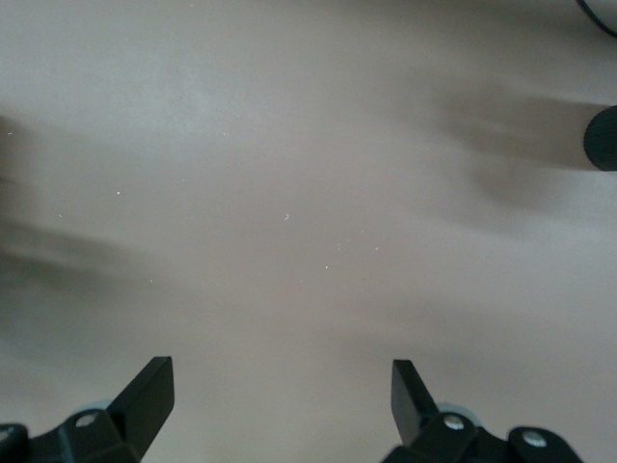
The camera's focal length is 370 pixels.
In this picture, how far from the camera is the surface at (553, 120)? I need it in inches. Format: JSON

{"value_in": 21.7}

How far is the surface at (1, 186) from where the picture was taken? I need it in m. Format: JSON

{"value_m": 0.586}

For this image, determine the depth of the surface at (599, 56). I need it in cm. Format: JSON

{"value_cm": 53.8}

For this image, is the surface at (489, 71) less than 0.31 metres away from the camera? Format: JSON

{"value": false}

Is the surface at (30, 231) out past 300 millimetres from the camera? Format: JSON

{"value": true}

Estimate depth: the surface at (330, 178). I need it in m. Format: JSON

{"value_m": 0.572}

